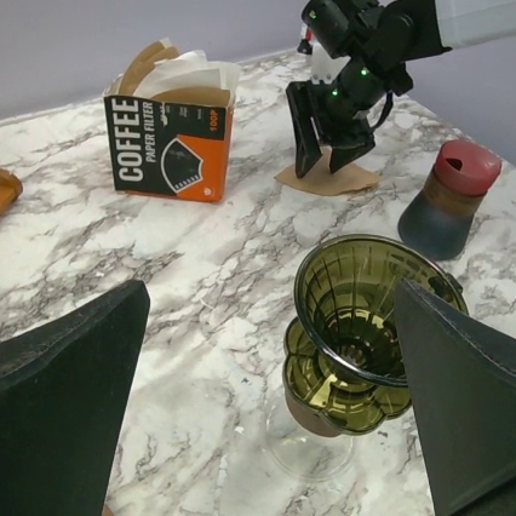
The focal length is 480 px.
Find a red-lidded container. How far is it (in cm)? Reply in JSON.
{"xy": [435, 224], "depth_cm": 57.2}
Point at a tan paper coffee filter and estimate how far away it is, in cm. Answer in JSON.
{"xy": [351, 177], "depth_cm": 69.1}
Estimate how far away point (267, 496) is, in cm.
38.6
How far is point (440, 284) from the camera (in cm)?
30.4
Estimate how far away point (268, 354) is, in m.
0.476
